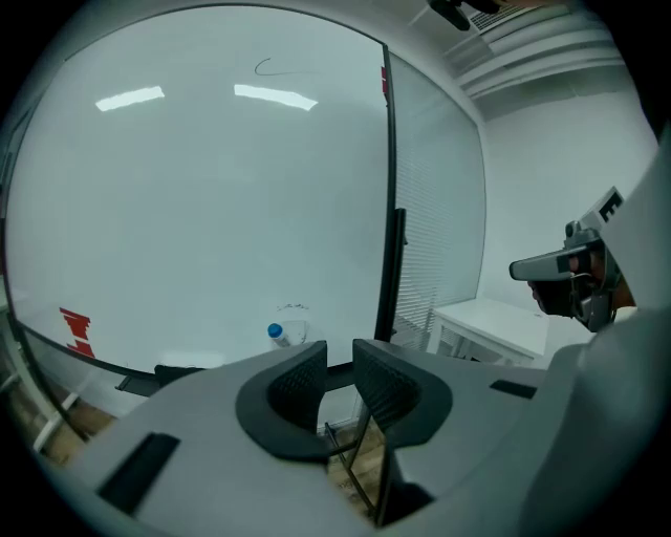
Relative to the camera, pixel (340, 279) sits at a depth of 26.1 cm.
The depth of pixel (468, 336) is 61.1 cm.
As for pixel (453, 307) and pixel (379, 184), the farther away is pixel (453, 307).
